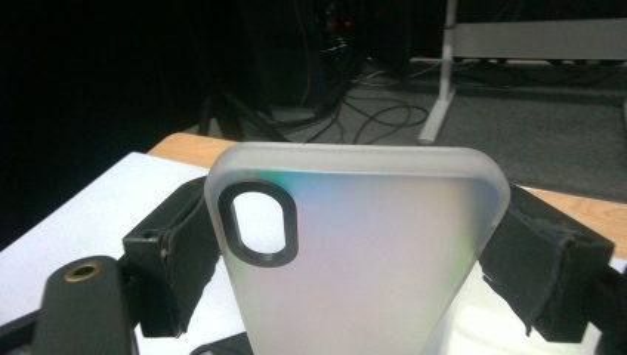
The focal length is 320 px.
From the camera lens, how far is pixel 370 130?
1.613 meters

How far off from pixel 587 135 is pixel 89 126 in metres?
1.926

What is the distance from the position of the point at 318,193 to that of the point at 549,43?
5.397ft

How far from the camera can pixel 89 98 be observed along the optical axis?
109.6 cm

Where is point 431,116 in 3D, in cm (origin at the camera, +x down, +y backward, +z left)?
(-29.3, -155.2, -57.2)

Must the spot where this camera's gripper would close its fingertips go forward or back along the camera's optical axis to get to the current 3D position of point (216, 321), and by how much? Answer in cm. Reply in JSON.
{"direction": "forward", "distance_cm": 20.8}

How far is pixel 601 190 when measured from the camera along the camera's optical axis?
3.677 feet

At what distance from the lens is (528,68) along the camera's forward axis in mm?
1754

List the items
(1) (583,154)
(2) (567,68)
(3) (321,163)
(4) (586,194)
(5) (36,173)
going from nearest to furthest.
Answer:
(3) (321,163) < (5) (36,173) < (4) (586,194) < (1) (583,154) < (2) (567,68)

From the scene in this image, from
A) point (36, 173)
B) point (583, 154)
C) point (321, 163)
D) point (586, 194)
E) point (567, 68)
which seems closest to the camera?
point (321, 163)

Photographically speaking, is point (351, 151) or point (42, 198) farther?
point (42, 198)

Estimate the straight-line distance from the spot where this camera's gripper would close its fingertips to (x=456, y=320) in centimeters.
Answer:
22.6

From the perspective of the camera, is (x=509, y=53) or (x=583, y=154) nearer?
(x=583, y=154)

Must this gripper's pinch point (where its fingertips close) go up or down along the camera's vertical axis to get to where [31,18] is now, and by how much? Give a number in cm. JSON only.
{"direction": "up", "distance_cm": 46.1}

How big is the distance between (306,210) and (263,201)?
0.372 meters

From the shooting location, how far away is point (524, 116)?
58.34 inches

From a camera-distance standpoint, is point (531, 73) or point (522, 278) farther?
point (531, 73)

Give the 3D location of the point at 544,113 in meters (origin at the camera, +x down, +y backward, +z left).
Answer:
(-0.292, -1.467, -1.067)

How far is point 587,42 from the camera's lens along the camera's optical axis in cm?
123.7

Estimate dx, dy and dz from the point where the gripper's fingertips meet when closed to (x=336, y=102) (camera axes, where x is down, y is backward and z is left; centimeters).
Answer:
(-43.4, -175.2, -12.8)

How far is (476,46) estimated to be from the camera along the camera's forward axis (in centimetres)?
142.1

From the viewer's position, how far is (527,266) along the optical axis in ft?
0.240

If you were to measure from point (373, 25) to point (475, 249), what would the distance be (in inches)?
76.70

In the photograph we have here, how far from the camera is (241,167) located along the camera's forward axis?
0.224 feet

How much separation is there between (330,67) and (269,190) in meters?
1.774

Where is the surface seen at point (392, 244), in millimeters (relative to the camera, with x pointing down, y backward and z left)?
(17, -78, -19)

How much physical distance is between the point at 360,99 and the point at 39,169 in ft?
4.837
